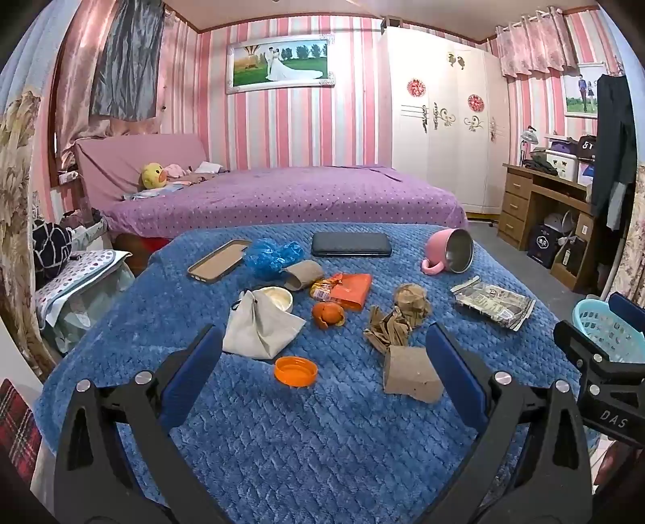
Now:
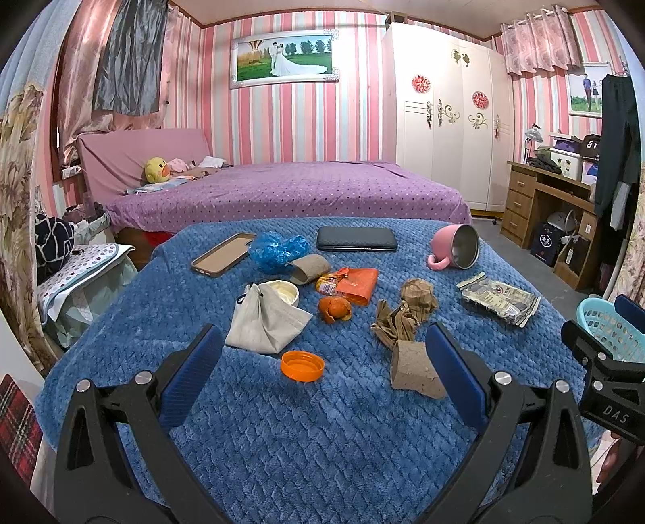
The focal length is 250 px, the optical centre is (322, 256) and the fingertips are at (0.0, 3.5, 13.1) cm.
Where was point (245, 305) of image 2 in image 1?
[239, 311]
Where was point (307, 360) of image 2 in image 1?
[300, 366]
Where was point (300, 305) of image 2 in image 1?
[294, 311]
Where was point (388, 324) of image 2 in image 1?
[380, 329]
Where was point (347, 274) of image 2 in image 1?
[341, 280]
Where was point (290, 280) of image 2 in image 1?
[284, 286]
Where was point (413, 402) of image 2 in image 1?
[405, 406]
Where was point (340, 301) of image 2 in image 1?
[334, 307]
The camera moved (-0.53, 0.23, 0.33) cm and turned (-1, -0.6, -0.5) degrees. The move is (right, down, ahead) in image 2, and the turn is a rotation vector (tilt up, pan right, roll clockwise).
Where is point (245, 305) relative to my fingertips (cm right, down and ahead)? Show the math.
Same point in image 1: (239, 311)
Lens distortion: small
Without the rotation = (239, 311) rotated by (1, 0.6, 0.5) degrees = (242, 306)
Shift in x = 242 - 245 = -3 px, too small to triangulate
Estimated depth ≈ 27.0 cm
Right of the camera ≈ -8.7 cm
Down from the camera ≈ 5.5 cm
Offset = (right, down, depth) - fingertips = (-8.7, 5.5, 27.0) - (0.0, 3.5, 13.1) = (-8.7, 2.0, 13.9) cm
Between the fingers? no
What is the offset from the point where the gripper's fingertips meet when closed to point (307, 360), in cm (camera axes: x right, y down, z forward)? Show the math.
Same point in image 1: (300, 366)
Lens distortion: small
Without the rotation = (300, 366) rotated by (1, 0.6, 0.5) degrees = (302, 361)
Shift in x = 302 - 307 = -5 px, too small to triangulate
Estimated depth ≈ 22.5 cm
Right of the camera ≈ -1.5 cm
Down from the camera ≈ 10.0 cm
Offset = (right, down, depth) - fingertips = (-1.5, 10.0, 22.5) - (0.0, 3.5, 13.1) = (-1.5, 6.5, 9.4) cm
Between the fingers? no
